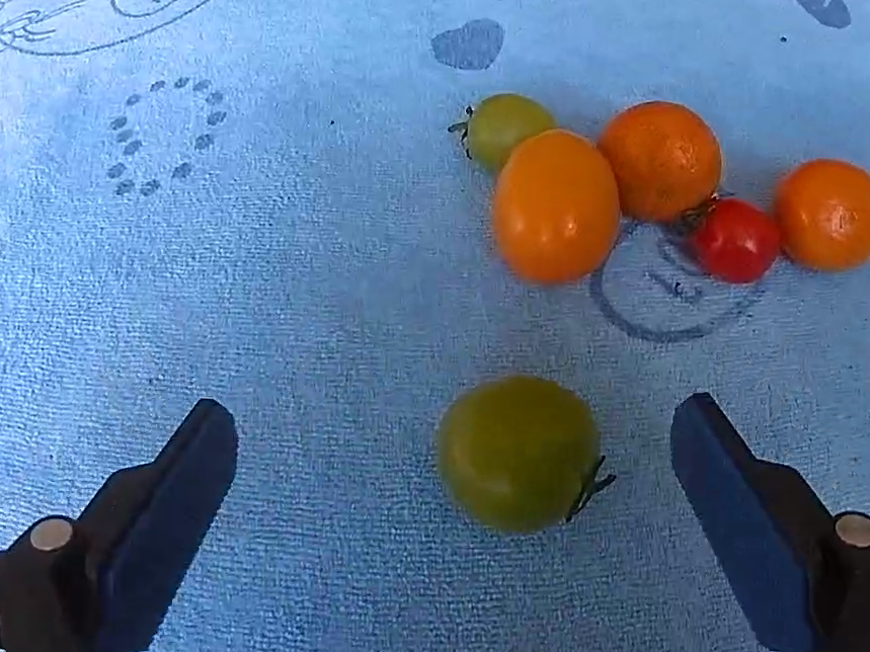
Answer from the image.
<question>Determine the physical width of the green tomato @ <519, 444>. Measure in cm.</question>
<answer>3.4</answer>
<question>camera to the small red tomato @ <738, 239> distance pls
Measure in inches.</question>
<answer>6.7</answer>
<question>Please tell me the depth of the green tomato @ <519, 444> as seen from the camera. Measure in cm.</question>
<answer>12.1</answer>
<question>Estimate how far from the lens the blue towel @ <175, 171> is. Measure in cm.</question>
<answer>20.4</answer>
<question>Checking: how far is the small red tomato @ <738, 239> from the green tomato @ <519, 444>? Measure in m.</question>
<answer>0.095</answer>
